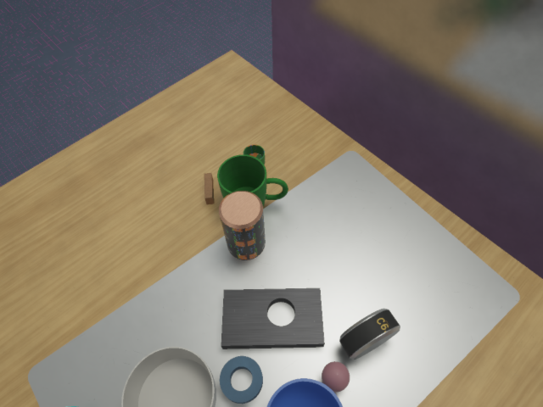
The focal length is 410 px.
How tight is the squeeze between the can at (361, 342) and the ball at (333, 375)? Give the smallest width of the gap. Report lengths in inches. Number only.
0.5
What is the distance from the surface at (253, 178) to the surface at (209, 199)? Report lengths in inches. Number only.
3.5
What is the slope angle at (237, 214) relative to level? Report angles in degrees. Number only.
0
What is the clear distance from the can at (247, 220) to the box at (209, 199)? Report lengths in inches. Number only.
2.7
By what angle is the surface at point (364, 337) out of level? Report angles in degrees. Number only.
29
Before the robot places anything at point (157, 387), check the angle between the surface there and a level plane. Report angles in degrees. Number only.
0
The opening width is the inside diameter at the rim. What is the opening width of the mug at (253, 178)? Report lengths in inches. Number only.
3.0
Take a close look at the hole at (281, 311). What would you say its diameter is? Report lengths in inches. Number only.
1.7
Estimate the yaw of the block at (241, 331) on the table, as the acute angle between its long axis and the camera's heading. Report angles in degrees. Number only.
89
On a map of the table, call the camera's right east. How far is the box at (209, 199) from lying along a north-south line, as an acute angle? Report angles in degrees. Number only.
5
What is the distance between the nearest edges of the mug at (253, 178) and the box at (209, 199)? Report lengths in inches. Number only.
0.8
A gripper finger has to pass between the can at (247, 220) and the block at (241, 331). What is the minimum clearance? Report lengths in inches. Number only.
2.2
